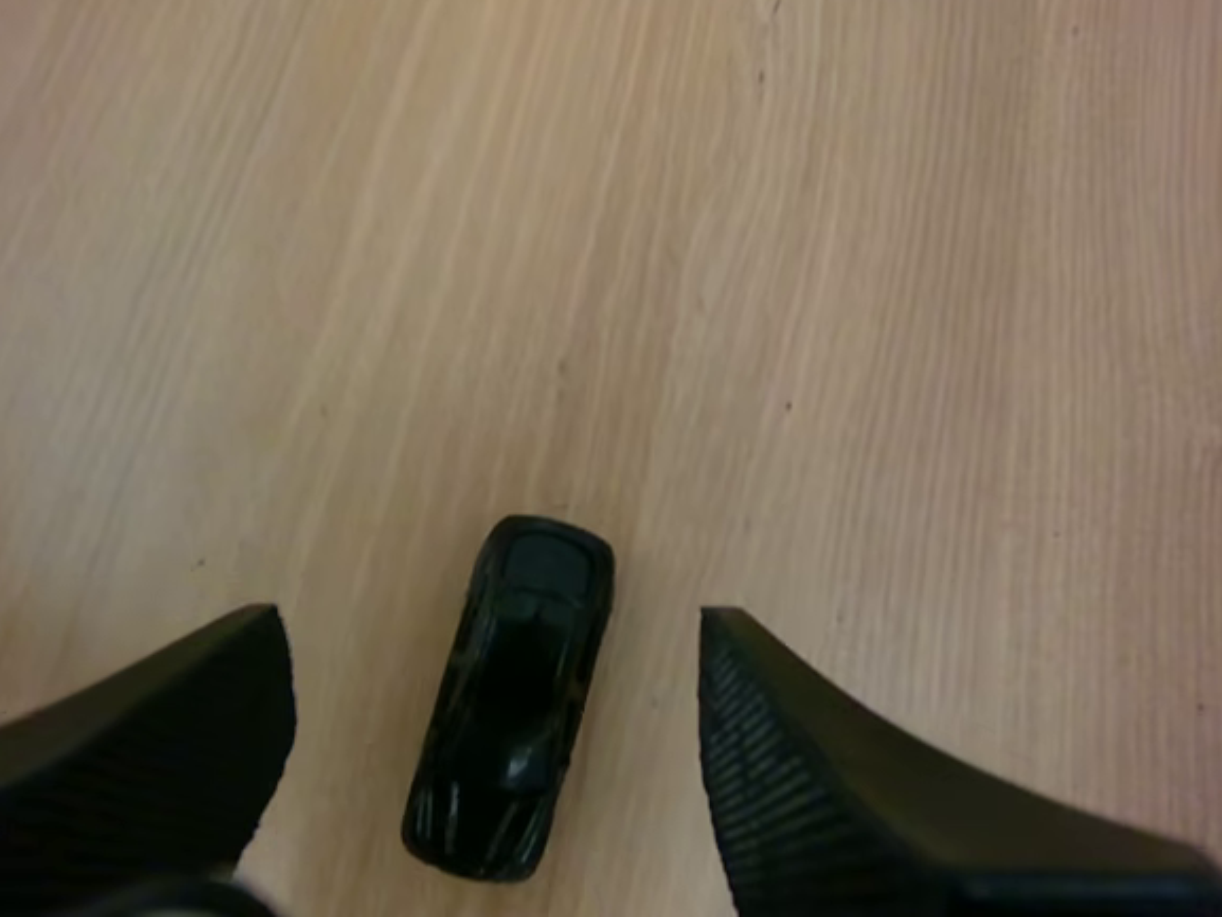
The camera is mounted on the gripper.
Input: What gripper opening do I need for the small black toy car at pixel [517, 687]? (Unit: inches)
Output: Something like 1.1 in.
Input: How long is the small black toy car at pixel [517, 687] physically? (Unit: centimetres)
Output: I'd put the small black toy car at pixel [517, 687] at 6.5 cm.
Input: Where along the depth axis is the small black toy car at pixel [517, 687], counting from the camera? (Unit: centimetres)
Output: 15.0 cm or so.
